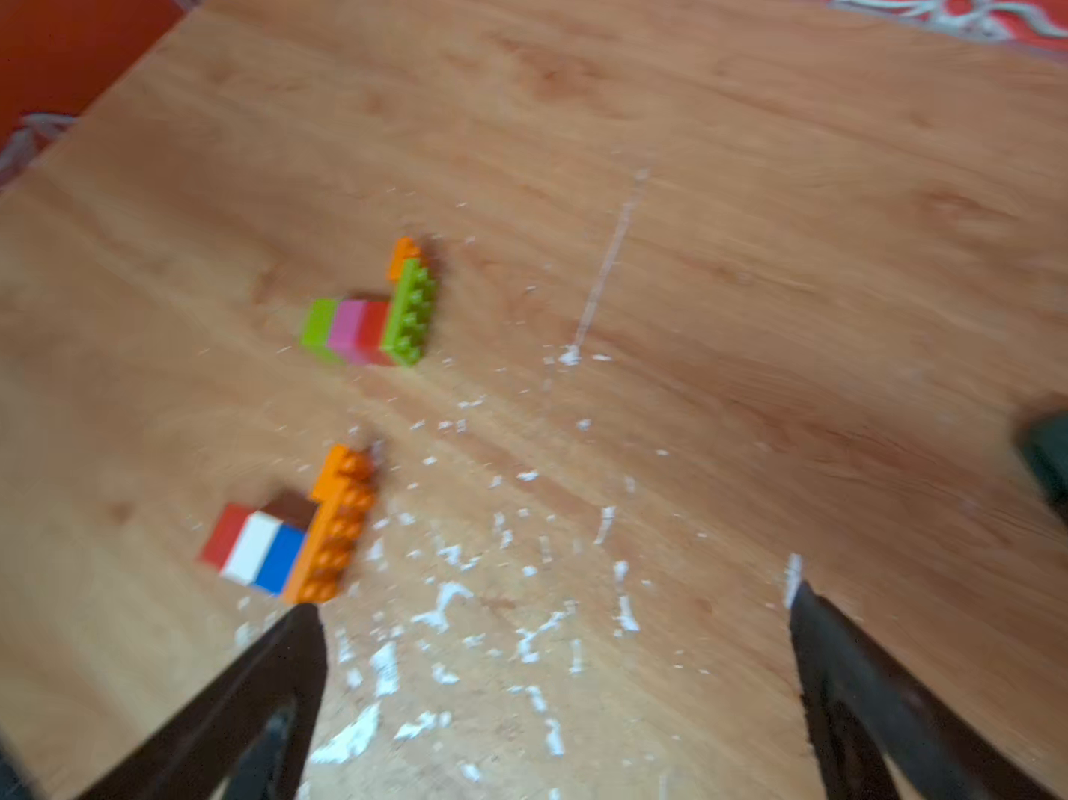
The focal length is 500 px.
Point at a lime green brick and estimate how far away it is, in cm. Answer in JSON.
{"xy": [407, 321], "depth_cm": 33.0}
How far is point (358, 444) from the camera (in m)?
0.32
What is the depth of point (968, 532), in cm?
26.2
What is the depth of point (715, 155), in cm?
37.8
